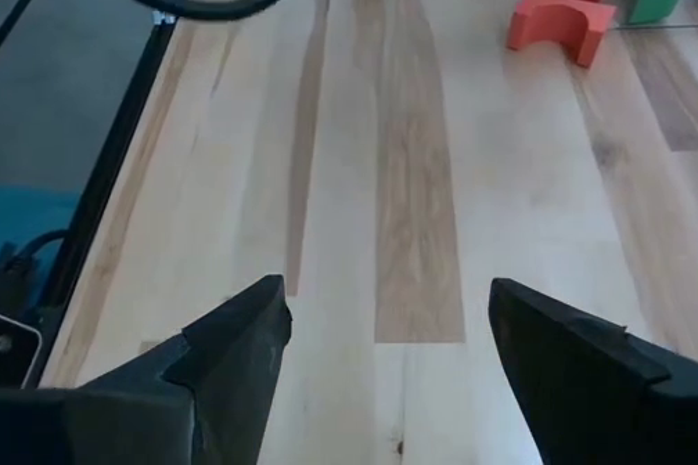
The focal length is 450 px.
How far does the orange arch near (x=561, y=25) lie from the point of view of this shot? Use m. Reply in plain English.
Estimated at 0.318 m.
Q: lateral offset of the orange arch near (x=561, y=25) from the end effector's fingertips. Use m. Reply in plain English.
Looks like 0.139 m to the right.
